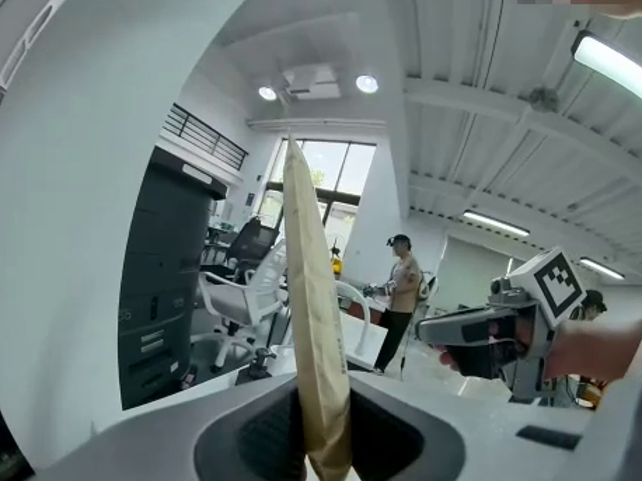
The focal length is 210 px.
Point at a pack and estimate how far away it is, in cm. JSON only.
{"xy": [313, 323], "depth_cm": 8.7}
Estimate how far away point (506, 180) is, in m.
2.18
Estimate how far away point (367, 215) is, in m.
5.28
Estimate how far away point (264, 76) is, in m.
4.32
